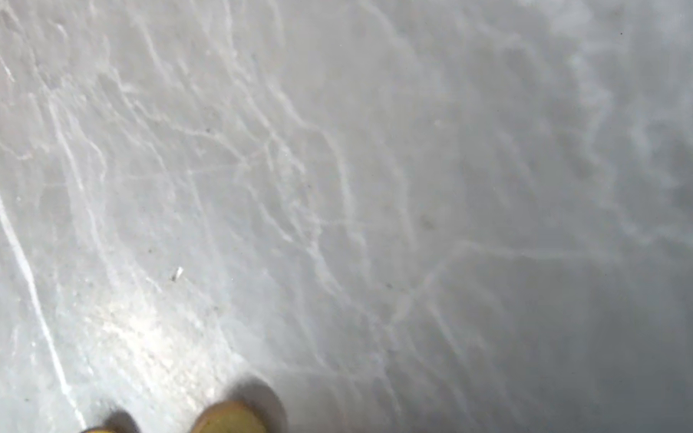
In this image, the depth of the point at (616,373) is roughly 84 millimeters.
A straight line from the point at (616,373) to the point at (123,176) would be 83 millimeters long.
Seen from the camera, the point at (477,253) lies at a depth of 85 millimeters.
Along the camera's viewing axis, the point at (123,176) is 95 millimeters out.
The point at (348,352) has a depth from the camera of 90 millimeters.
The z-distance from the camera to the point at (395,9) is 85 millimeters.
